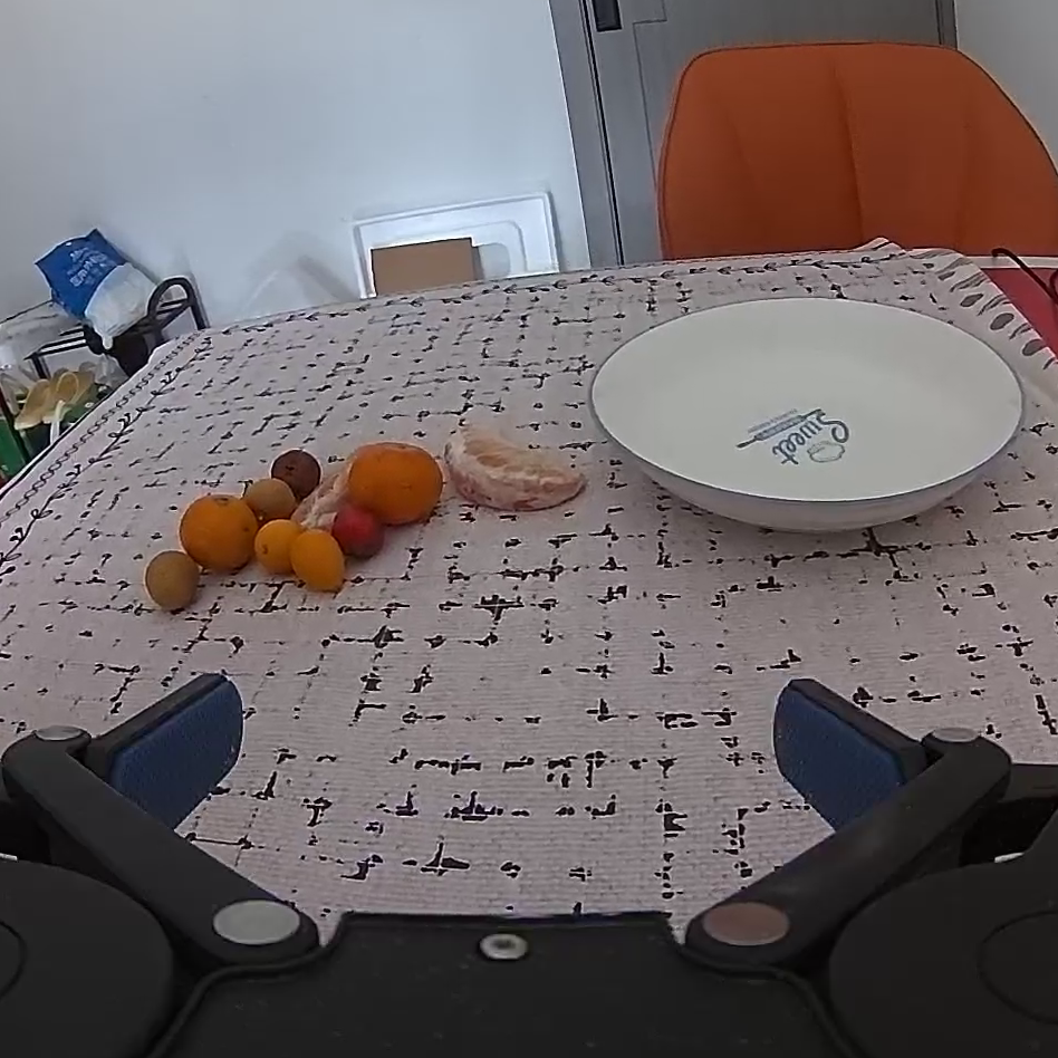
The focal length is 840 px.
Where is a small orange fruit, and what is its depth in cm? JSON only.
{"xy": [396, 479], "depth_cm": 37.6}
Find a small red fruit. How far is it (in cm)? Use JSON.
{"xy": [358, 529], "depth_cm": 36.9}
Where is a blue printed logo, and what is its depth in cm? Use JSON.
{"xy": [799, 434], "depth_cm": 39.2}
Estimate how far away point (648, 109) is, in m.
1.67
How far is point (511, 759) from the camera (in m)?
0.26
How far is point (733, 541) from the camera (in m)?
0.34
